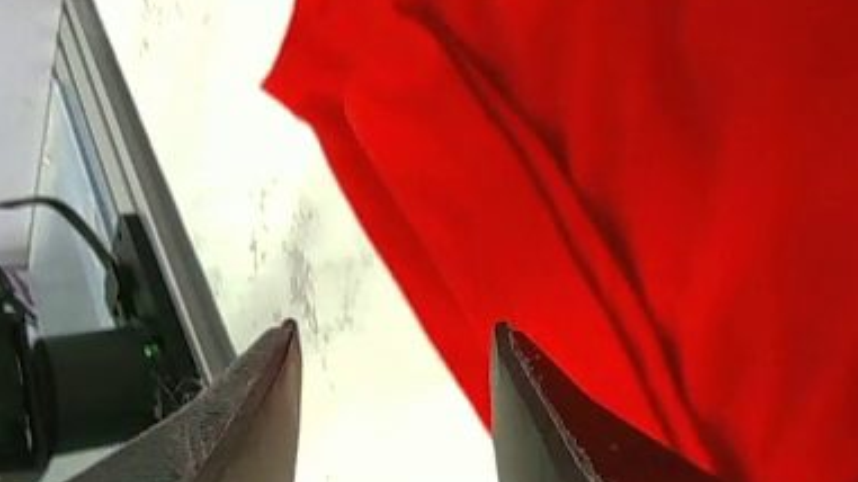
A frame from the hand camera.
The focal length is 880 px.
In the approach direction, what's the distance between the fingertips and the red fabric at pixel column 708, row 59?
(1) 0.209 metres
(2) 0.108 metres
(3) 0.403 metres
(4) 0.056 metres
4
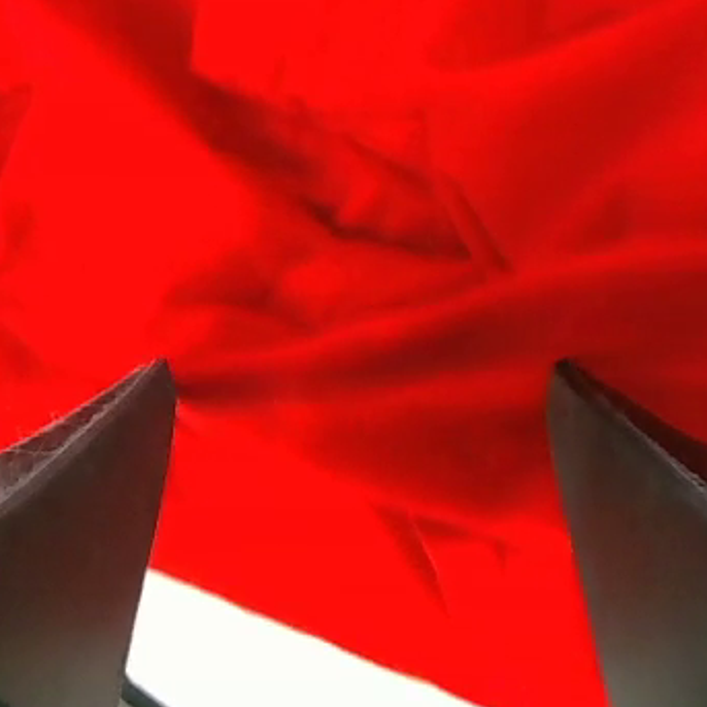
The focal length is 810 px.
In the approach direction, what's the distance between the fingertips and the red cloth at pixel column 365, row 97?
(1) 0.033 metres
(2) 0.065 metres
2
